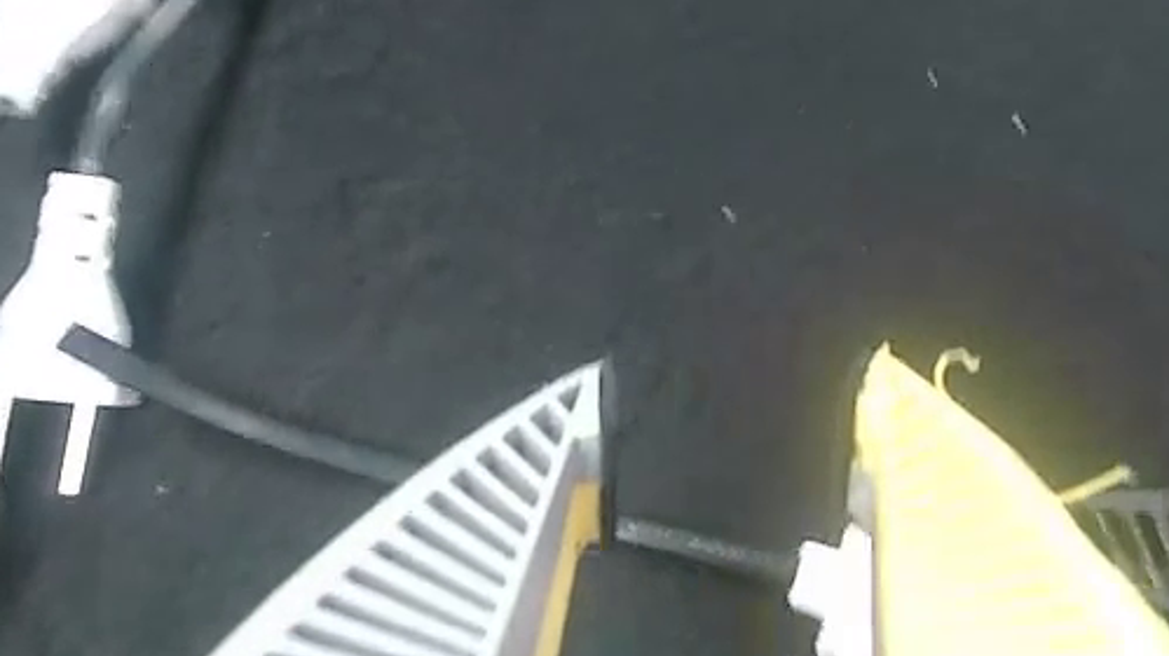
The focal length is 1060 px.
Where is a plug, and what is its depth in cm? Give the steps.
Position in the image: (64, 287)
Edges: (69, 174), (69, 495)
Span in pixels = 495 - 174 = 321 px
Real span ≈ 5.3 cm
Distance from the camera = focal length × real span / span in pixels = 1060 × 5.3 / 321 = 17.5 cm
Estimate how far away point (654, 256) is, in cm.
21.6
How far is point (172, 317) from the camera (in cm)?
19.3
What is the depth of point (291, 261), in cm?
20.2
